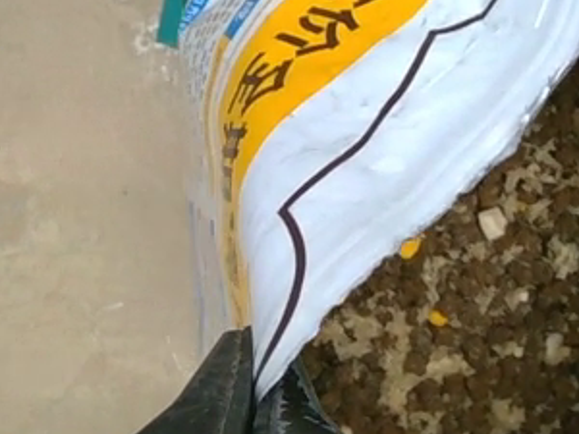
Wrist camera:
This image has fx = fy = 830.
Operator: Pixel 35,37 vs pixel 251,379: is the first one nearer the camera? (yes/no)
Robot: No
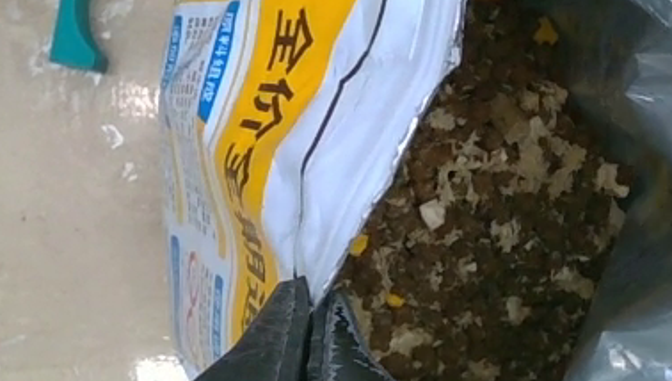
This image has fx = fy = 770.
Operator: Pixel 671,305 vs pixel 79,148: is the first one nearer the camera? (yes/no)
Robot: Yes
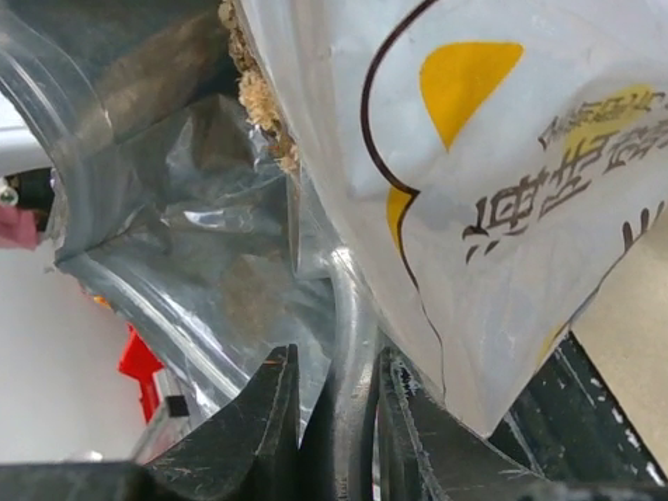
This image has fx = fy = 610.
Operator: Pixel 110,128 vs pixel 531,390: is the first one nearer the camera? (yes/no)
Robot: Yes
